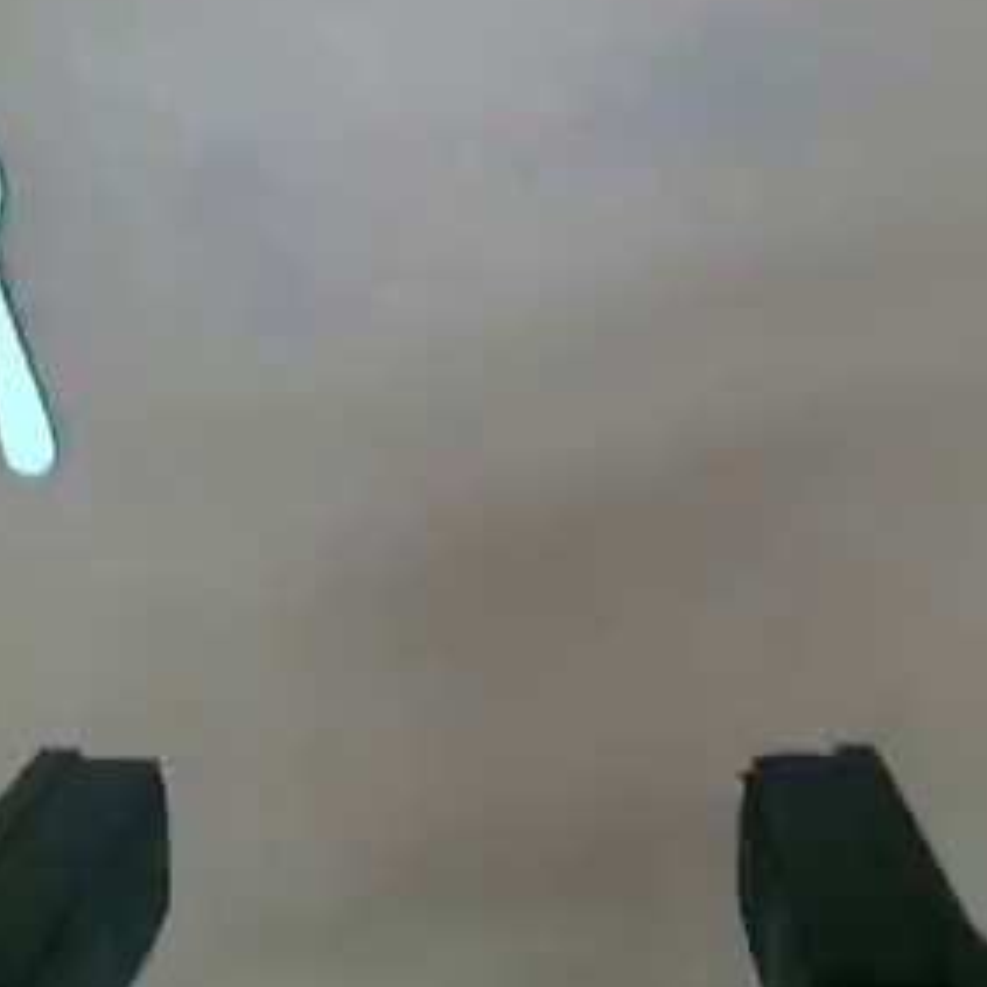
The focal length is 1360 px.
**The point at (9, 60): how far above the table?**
0.000m

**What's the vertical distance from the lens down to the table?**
0.589m

